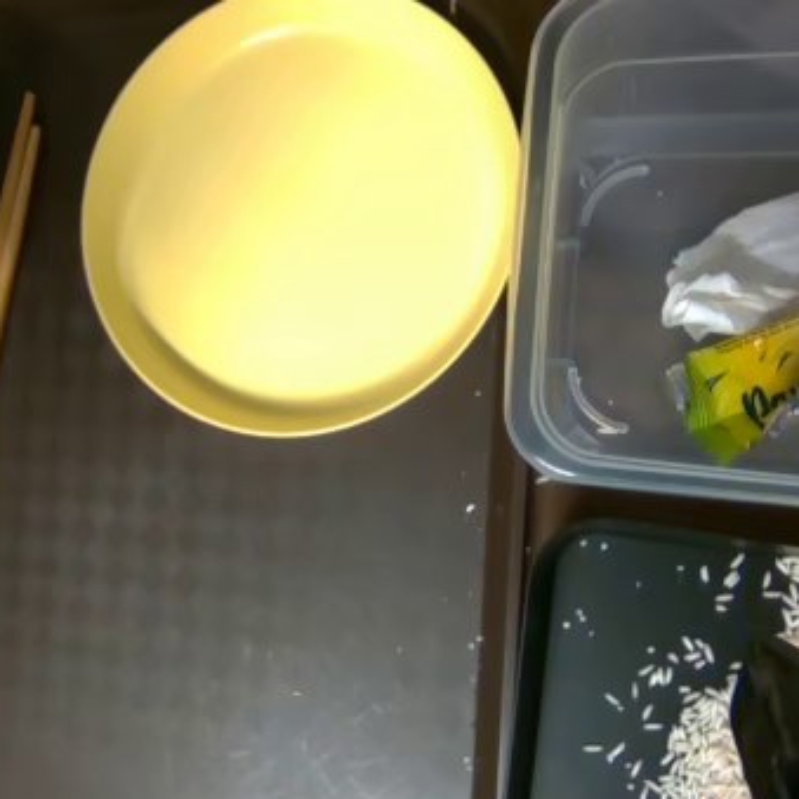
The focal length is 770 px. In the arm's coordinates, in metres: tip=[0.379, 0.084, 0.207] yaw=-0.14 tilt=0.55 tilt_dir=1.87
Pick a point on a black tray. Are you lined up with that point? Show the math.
Black tray: at (606, 576)
Going straight down, the gripper lands at: (486, 543)
Error right in the picture ~ 0.045 m
Error up in the picture ~ -0.012 m
Picture right, in the arm's axes = (cos(yaw), sin(yaw)) = (cos(-0.14), sin(-0.14)) = (0.990, -0.140)
Picture up, in the arm's axes = (-sin(yaw), cos(yaw)) = (0.140, 0.990)
Move = error right * picture right + error up * picture up = 0.045 * (0.990, -0.140) + (-0.012) * (0.140, 0.990) = (0.043, -0.018) m
New position = tip + move = (0.379, 0.084) + (0.043, -0.018) = (0.422, 0.066) m
Distance to move = sqrt(0.043**2 + (-0.018)**2) = 0.047 m
Lined up (within 0.02 m)? 0.047 >= 0.02, so no
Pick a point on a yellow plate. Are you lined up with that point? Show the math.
Yellow plate: at (298, 203)
Going straight down, the gripper lands at: (486, 543)
Error right in the picture ~ -0.077 m
Error up in the picture ~ 0.141 m
Picture right, in the arm's axes = (cos(yaw), sin(yaw)) = (cos(-0.14), sin(-0.14)) = (0.990, -0.140)
Picture up, in the arm's axes = (-sin(yaw), cos(yaw)) = (0.140, 0.990)
Move = error right * picture right + error up * picture up = -0.077 * (0.990, -0.140) + 0.141 * (0.140, 0.990) = (-0.056, 0.150) m
New position = tip + move = (0.379, 0.084) + (-0.056, 0.150) = (0.323, 0.234) m
Distance to move = sqrt((-0.056)**2 + 0.150**2) = 0.160 m
Lined up (within 0.02 m)? 0.160 >= 0.02, so no
